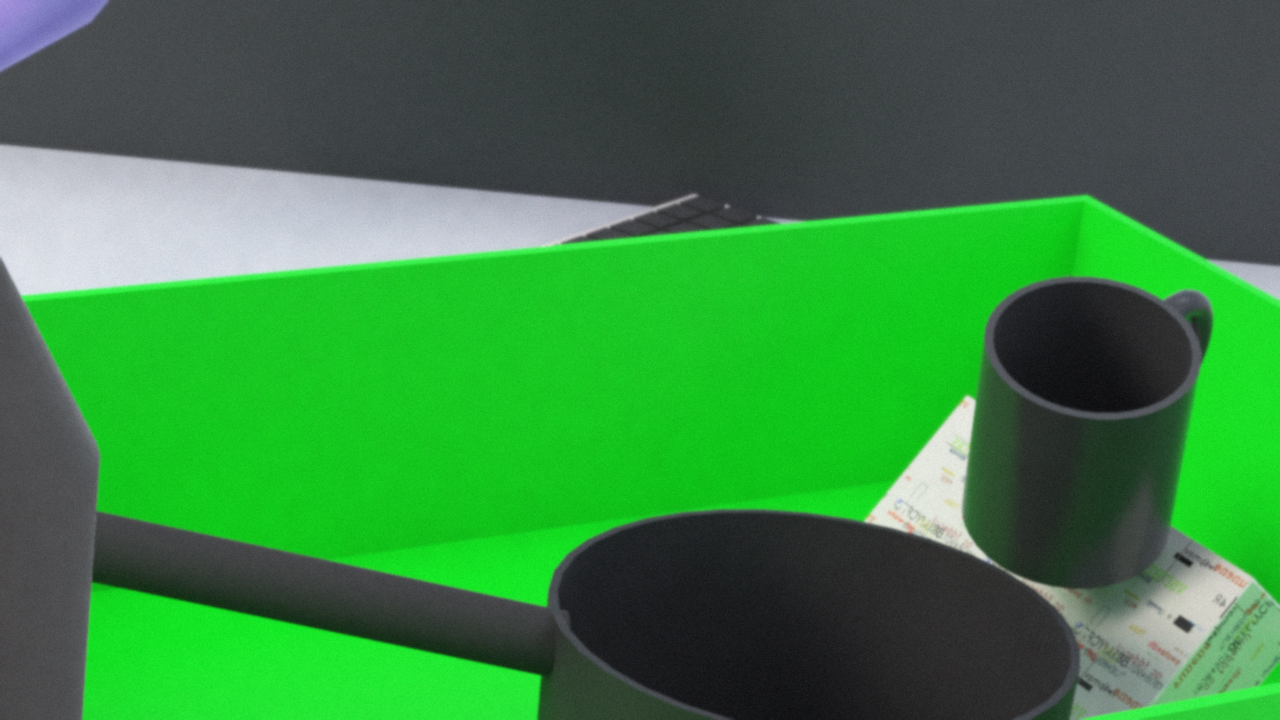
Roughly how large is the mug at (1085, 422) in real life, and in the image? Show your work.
Real size ~ 10.7 cm
Edges: (1063, 587), (1105, 278)
Size in the image = sqrt((1105 - 1063)**2 + (587 - 278)**2) = 312 px
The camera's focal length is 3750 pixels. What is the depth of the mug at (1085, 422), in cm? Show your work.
Distance = focal length * real size / size in the image = 3750 * 10.7 / 312 = 128.6 cm
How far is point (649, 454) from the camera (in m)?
1.479
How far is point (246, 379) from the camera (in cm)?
136.8
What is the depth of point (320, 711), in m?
1.299
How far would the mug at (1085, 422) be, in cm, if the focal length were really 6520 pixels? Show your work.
Distance = focal length * real size / size in the image = 6520 * 10.7 / 312 = 223.6 cm
